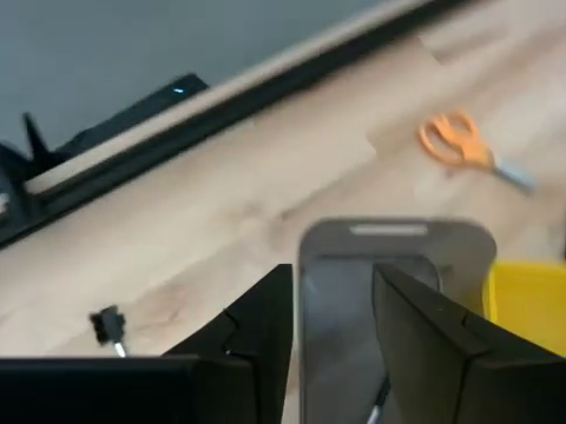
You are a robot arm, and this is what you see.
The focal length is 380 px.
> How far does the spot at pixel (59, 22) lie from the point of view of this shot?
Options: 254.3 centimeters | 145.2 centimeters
145.2 centimeters
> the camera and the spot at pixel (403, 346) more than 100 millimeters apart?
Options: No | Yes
No
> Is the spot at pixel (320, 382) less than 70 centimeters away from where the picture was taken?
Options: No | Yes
Yes
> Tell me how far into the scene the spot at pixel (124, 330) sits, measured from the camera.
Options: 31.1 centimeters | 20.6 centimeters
31.1 centimeters
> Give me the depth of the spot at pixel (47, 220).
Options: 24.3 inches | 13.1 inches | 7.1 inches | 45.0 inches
13.1 inches
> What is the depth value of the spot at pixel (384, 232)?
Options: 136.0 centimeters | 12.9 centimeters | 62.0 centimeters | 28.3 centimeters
28.3 centimeters
